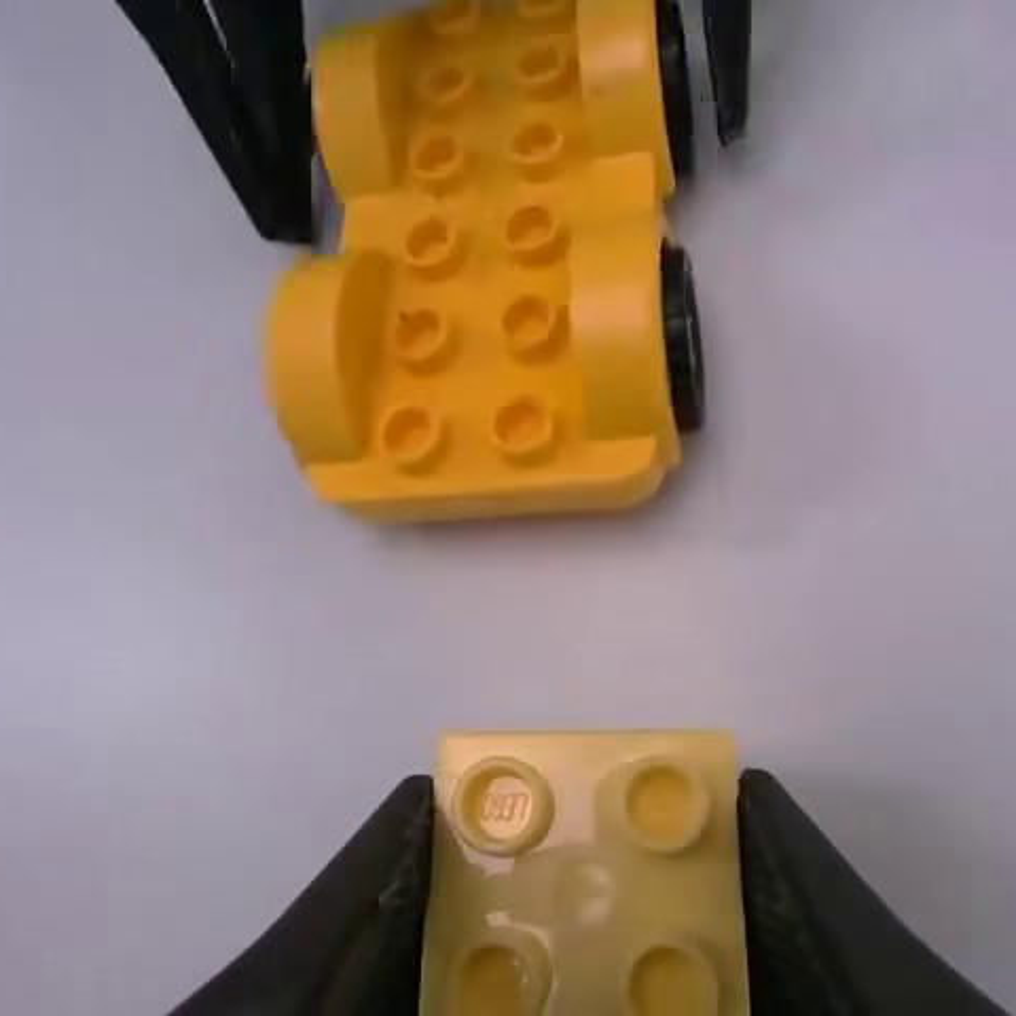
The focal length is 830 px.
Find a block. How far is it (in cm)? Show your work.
Location: (583, 885)
Edge pixels: (432, 873), (741, 873)
Size in the image = 741 - 432 = 309 px
Real size: about 3.1 cm
Distance from the camera = focal length * real size / size in the image = 830 * 3.1 / 309 = 8.3 cm
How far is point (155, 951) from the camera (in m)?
0.120
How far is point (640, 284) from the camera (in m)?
0.103
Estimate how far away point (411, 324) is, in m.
0.119
